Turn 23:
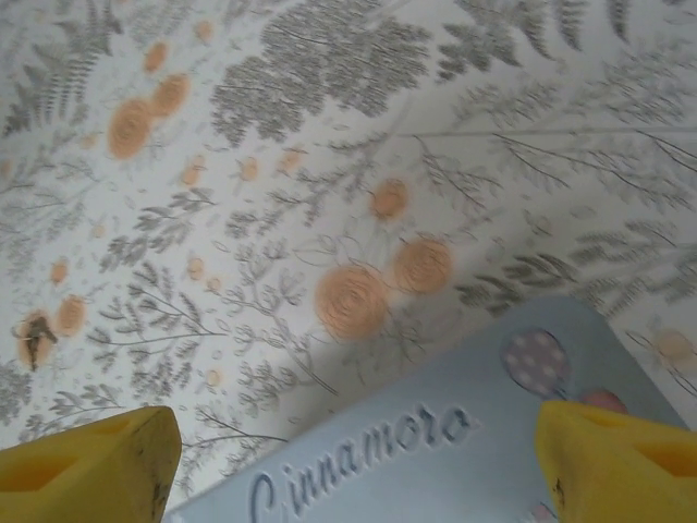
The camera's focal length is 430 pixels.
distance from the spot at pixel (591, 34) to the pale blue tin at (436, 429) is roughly 18.6 cm
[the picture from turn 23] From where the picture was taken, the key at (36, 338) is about 31.7 cm away.
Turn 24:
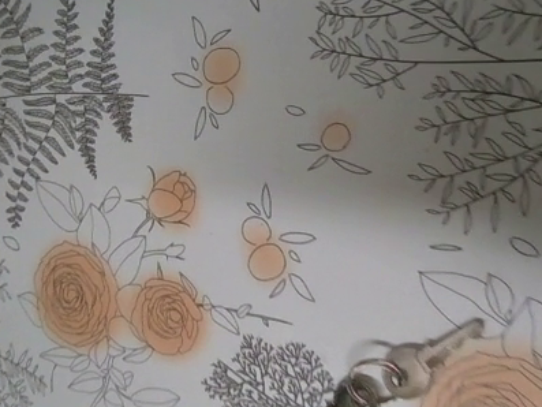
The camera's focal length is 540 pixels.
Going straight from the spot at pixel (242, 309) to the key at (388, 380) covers 4.9 cm.
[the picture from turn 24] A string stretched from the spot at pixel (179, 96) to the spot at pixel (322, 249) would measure 6.7 cm.
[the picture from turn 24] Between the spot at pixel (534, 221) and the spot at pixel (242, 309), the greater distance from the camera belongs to the spot at pixel (242, 309).
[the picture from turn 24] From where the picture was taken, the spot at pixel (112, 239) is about 18.6 cm away.
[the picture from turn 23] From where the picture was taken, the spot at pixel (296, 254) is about 23.6 cm away.
